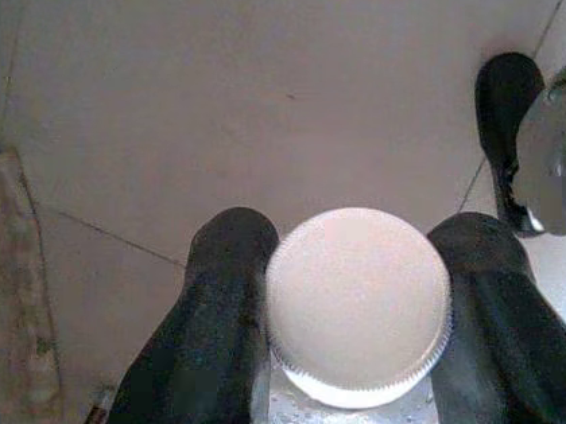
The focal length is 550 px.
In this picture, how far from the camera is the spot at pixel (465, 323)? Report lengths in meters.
0.072 m.
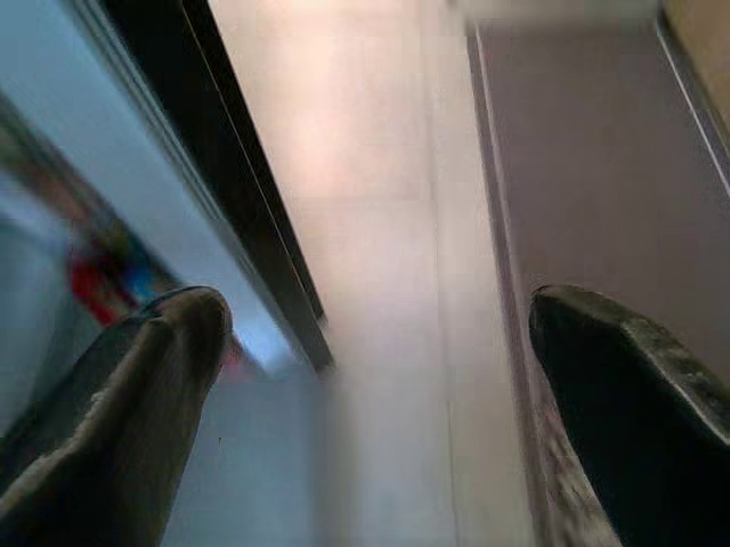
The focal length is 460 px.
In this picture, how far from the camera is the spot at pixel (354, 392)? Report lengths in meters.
0.777 m.
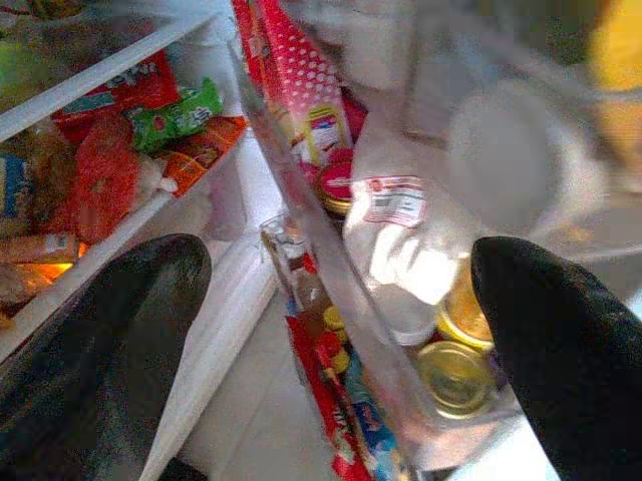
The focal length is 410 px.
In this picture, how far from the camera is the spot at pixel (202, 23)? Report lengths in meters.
0.621 m.
